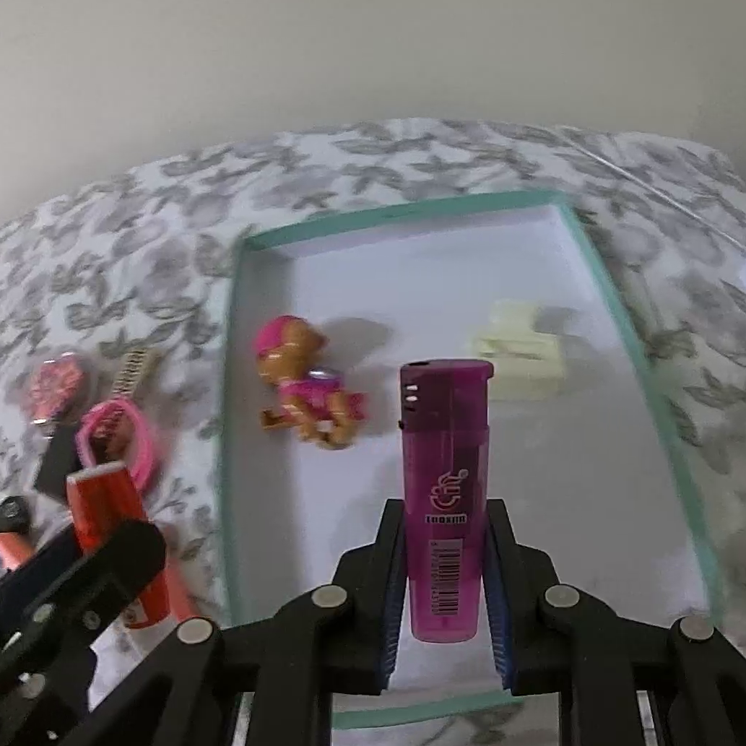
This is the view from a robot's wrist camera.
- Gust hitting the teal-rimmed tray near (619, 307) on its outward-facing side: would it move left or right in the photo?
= left
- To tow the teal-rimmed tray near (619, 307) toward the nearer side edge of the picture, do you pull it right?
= yes
